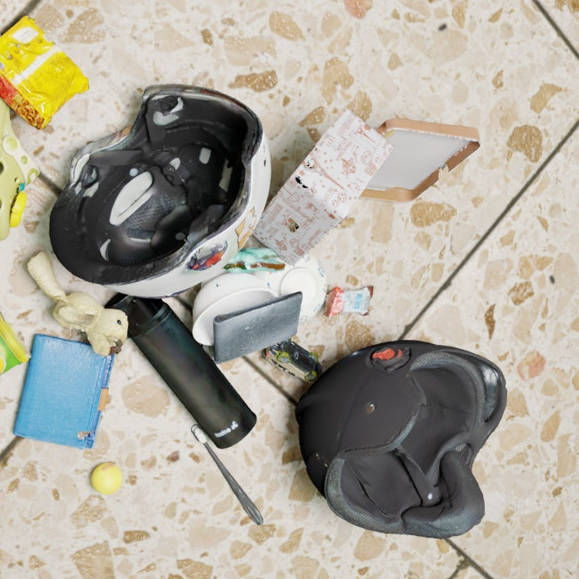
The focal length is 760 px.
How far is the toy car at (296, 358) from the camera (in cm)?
103.8
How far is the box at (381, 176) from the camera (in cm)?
95.0
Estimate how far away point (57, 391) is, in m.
0.94
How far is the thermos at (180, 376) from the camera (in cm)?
98.7
